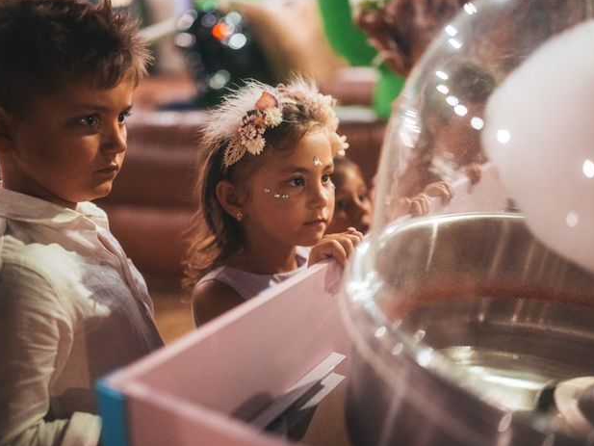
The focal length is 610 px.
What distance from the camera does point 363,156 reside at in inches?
67.8

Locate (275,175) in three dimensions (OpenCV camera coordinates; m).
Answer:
(-0.03, -0.06, 0.81)

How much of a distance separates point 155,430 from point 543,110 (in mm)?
381

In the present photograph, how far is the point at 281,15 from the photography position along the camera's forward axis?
2597mm

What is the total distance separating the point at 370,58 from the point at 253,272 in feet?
4.01

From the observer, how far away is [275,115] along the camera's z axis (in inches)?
31.3

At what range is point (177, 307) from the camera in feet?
6.42

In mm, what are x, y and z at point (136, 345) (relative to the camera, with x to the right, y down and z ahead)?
(-175, 133, 669)

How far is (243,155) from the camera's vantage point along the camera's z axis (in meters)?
0.84

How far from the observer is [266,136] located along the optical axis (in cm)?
81

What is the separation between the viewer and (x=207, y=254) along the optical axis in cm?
95

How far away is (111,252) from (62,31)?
0.25 metres

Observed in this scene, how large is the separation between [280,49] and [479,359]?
7.15 ft

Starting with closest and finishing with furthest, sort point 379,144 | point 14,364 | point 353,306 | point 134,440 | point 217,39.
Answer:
point 134,440 → point 353,306 → point 14,364 → point 379,144 → point 217,39

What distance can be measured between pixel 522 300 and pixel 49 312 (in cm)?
46

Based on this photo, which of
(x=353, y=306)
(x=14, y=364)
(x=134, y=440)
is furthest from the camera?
(x=14, y=364)

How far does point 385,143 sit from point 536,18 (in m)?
0.19

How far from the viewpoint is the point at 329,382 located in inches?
21.7

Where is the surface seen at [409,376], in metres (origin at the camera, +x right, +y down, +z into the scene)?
(0.07, 0.09, 0.38)

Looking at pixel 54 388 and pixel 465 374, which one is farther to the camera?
pixel 54 388

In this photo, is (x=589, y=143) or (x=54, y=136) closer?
(x=589, y=143)

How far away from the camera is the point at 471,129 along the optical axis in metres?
0.61

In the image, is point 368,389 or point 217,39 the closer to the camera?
point 368,389
